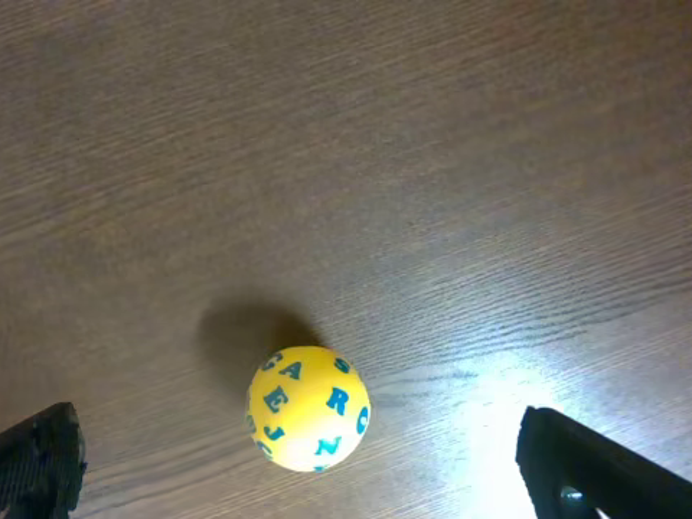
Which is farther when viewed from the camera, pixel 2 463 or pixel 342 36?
pixel 342 36

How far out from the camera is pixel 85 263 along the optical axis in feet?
0.830

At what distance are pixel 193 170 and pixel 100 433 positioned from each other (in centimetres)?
16.8

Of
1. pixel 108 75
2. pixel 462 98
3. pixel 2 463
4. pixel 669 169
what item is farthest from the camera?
pixel 669 169

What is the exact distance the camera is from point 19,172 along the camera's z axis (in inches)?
9.41

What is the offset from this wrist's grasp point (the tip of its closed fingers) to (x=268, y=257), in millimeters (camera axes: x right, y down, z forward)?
(-37, -36, 177)

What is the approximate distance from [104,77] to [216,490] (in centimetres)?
25.4

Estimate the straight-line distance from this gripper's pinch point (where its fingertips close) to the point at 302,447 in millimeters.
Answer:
143

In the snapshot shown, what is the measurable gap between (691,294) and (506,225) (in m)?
0.141

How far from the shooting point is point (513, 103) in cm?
28.5

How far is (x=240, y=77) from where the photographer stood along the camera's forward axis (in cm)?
25.3

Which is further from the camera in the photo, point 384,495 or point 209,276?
point 384,495

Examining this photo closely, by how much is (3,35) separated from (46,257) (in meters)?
0.119

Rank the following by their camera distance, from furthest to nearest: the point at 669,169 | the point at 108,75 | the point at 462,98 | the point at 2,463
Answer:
1. the point at 669,169
2. the point at 462,98
3. the point at 108,75
4. the point at 2,463

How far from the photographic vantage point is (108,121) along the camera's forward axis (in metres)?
0.244

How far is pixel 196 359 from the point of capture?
0.273 metres

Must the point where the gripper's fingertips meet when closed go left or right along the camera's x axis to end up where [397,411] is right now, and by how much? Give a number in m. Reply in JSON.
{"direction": "right", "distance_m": 0.041}

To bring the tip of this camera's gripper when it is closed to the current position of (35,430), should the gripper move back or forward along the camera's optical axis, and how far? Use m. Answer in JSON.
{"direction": "back", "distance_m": 0.020}

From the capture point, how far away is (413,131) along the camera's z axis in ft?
0.907

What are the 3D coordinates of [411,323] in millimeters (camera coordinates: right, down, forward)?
(40, 40, 295)

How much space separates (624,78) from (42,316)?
0.373m

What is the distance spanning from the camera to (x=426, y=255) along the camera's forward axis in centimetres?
28.9

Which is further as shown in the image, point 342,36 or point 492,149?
point 492,149

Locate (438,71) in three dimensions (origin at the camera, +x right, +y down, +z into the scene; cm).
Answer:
(5.3, -10.8, 27.4)

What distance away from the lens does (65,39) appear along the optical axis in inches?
9.20

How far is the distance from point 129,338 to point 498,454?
0.819ft

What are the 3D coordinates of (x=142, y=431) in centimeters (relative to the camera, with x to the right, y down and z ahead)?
(-12.4, 10.5, 27.4)
